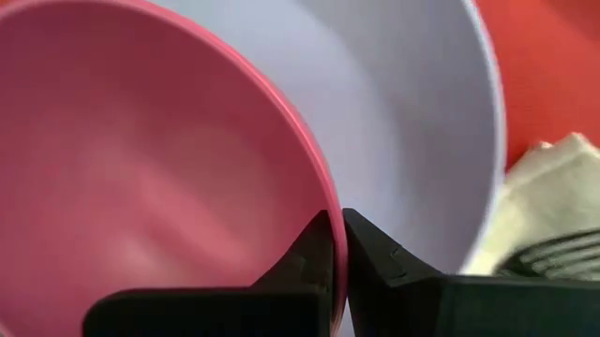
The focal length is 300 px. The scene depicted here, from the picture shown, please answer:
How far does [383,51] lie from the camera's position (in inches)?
5.24

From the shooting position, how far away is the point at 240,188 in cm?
12.6

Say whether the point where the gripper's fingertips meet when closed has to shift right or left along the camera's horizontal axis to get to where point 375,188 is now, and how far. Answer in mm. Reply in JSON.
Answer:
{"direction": "right", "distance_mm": 26}

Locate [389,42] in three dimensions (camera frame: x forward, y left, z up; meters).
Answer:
(0.130, -0.036, 0.055)

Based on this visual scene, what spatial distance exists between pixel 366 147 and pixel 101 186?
0.12 m

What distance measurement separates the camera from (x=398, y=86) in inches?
5.29

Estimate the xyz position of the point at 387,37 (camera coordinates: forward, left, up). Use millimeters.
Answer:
(129, -35, 57)

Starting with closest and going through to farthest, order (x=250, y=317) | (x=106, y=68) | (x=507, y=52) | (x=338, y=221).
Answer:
1. (x=250, y=317)
2. (x=338, y=221)
3. (x=106, y=68)
4. (x=507, y=52)

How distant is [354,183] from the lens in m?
0.16

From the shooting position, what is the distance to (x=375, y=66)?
139 millimetres

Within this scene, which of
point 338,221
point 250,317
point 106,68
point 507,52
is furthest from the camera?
point 507,52

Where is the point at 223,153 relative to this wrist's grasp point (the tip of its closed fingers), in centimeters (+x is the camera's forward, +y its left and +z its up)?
(1.4, 4.4, 2.5)

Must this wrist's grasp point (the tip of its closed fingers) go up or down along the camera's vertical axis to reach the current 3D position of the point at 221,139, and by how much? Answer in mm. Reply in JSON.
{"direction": "up", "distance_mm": 31}

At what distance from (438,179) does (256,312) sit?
4.59 inches

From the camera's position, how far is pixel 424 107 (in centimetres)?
12.8

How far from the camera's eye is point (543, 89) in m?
0.13

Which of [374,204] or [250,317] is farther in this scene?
[374,204]

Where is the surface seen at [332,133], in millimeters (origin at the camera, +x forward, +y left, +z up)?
(160, -14, 19)

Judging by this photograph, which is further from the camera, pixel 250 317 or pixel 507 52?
pixel 507 52

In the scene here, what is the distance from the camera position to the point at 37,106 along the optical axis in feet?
0.38

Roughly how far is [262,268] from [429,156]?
8.7cm

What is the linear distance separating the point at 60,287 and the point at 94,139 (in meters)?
0.07

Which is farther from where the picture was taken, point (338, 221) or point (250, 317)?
point (338, 221)

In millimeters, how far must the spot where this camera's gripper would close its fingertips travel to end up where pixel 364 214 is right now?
59

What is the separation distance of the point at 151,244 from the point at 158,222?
0.01m

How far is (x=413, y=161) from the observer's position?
0.14 meters
